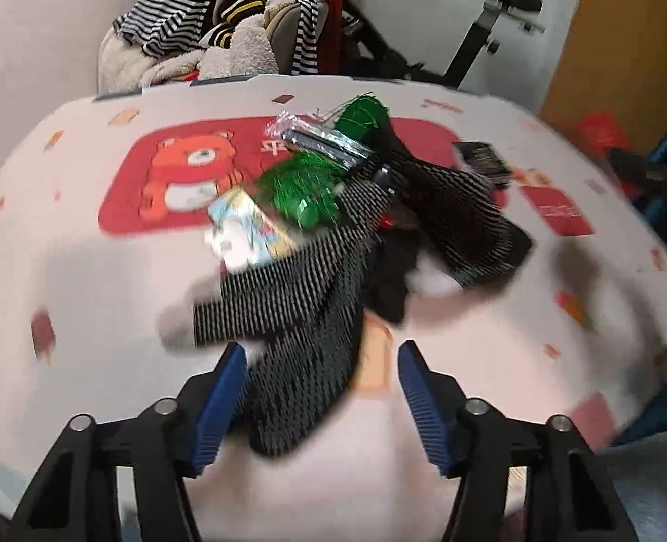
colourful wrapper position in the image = [246, 226]
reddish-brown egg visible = False.
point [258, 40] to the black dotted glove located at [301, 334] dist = 591 mm.
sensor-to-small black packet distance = 265 mm.
